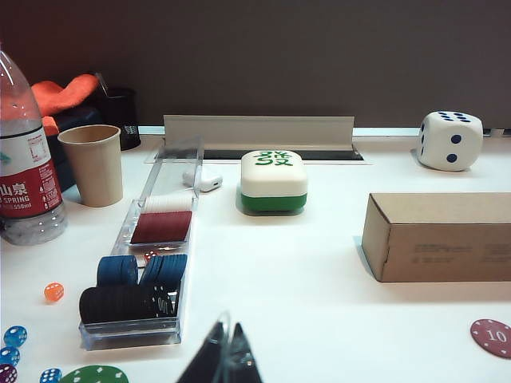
Lining my fingers up with the box @ 439,235 takes a sideways move of 17.2 centimeters to the right.
Measured along the approach axis, the fingertips are short of the box @ 439,235 by 21.3 centimeters.
In the tool frame, the up-or-down offset from the tool line to the red chip @ 492,337 is 17.0 centimeters down.
In the photo, the red chip @ 492,337 is found to the right of the gripper.
Looking down the gripper's axis, the fingertips are behind the red chip @ 492,337 by 14.0 centimeters.
